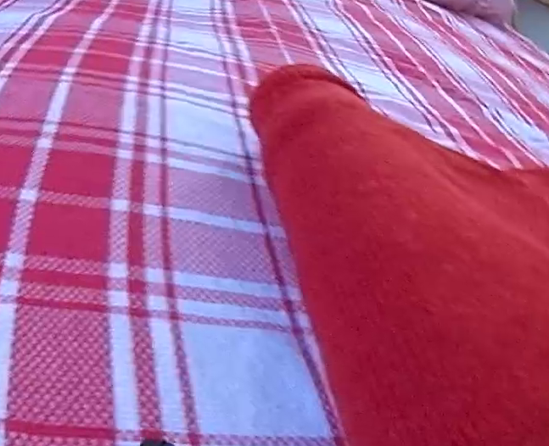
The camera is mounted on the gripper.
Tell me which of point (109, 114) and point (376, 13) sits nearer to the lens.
point (109, 114)
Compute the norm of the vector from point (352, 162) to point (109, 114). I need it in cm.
14.2
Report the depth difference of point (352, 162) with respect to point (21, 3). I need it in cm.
-23.3
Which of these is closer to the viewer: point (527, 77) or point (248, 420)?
point (248, 420)
